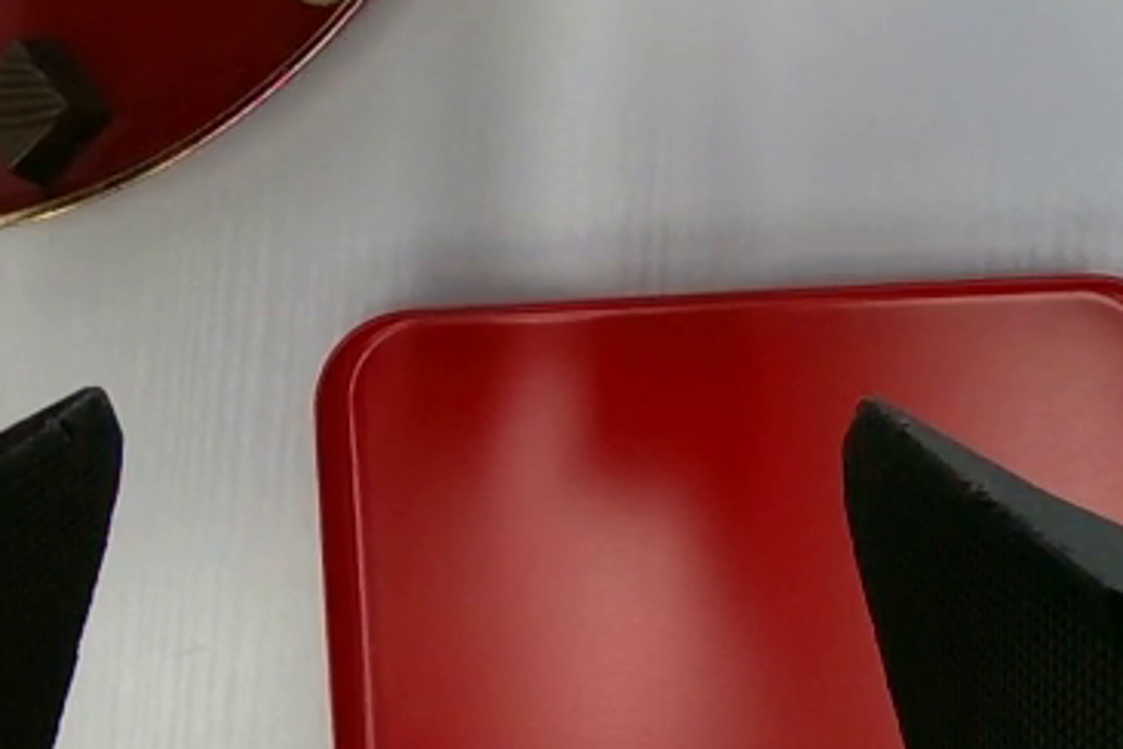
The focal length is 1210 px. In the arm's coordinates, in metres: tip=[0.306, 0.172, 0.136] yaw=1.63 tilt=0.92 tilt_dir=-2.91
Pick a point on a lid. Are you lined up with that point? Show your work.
Lid: pixel (737, 624)
Where the gripper would land if lowered vertically: (604, 378)
Gap right in the image ≈ 0.029 m
Gap up in the image ≈ -0.053 m
Image right, in the arm's axes = (cos(yaw), sin(yaw)) = (cos(1.63), sin(1.63)) = (-0.059, 0.998)
Image up, in the arm's axes = (-sin(yaw), cos(yaw)) = (-0.998, -0.059)
Move = gap right · image right + gap up · image up = 0.029 · (-0.059, 0.998) + (-0.053) · (-0.998, -0.059) = (0.051, 0.032) m
Target = tip + move = (0.306, 0.172) + (0.051, 0.032) = (0.357, 0.204) m
Distance to move = √(0.051² + 0.032²) = 0.060 m
Lined up (within 0.02 m)? 0.060 ≥ 0.02, so no
